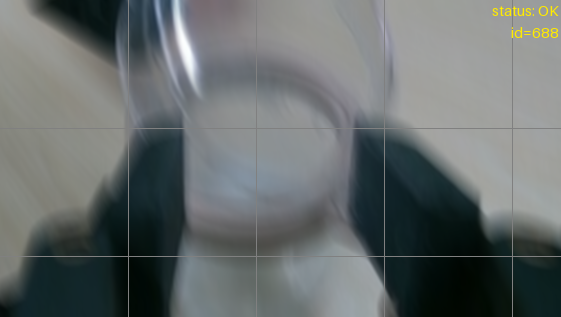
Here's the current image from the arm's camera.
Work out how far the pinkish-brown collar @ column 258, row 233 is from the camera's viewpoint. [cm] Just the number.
13.9
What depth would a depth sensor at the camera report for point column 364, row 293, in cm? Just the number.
22.3
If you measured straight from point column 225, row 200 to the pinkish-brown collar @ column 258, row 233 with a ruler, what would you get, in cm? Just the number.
1.3
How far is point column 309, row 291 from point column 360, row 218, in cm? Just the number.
13.2
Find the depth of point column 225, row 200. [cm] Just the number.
13.7
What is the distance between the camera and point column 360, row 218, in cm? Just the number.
9.9
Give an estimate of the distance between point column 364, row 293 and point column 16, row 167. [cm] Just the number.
19.3
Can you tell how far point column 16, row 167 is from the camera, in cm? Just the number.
25.2
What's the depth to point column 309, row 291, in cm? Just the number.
22.2
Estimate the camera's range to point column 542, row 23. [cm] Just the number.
35.4
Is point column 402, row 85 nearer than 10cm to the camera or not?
no
